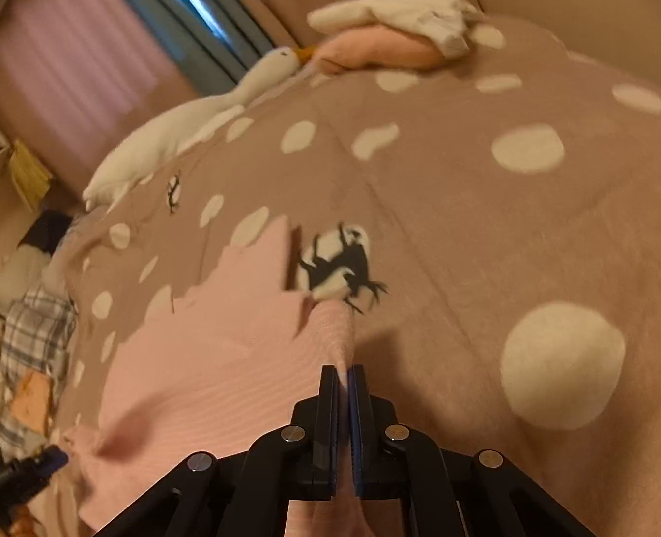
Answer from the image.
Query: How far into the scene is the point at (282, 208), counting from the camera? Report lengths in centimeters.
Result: 35.9 cm
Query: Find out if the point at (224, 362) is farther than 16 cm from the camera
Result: Yes
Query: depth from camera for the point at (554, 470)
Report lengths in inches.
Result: 3.1 in
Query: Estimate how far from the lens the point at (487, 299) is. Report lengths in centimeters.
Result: 15.3 cm
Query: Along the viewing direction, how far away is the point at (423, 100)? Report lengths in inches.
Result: 14.1 in
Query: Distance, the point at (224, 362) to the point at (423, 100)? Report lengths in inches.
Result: 15.6 in
